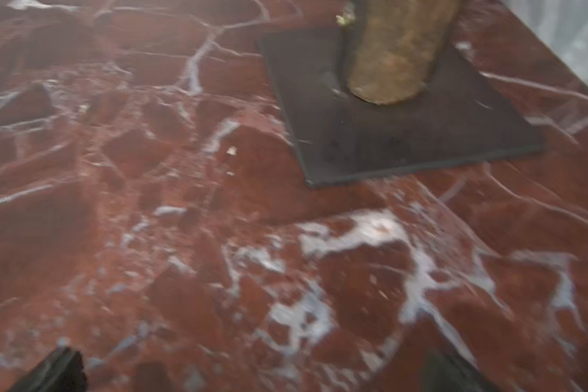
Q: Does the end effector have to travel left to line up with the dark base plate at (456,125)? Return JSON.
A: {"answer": false}
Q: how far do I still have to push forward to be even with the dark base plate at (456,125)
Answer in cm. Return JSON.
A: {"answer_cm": 14.0}
